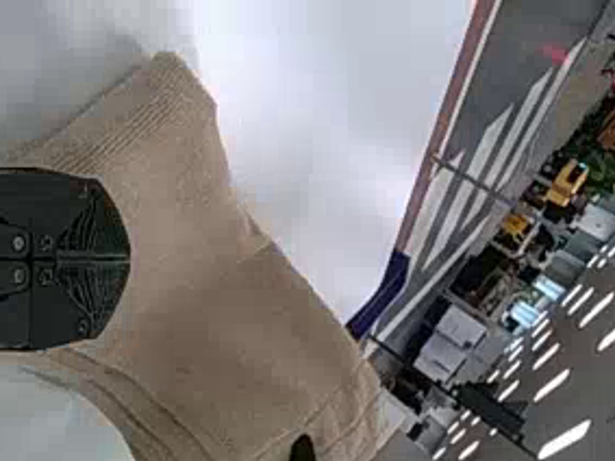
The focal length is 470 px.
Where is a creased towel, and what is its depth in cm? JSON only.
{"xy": [220, 370], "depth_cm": 32.7}
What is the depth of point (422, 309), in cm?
759.8
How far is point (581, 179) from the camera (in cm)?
805.9
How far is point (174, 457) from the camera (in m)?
0.30
